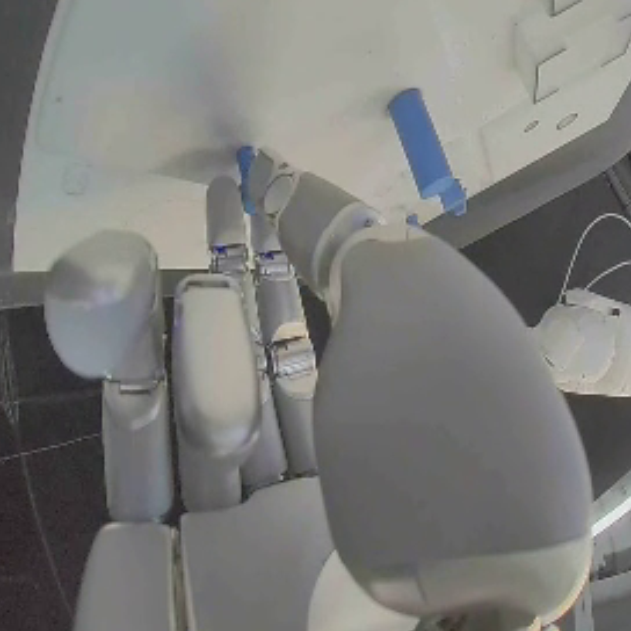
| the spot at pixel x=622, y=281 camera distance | 517 mm |
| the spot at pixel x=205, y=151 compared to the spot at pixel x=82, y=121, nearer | The spot at pixel x=82, y=121 |
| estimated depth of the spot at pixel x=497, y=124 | 183 mm |
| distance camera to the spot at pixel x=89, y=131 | 93 mm |
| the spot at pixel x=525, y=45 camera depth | 104 mm |
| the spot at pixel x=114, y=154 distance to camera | 109 mm |
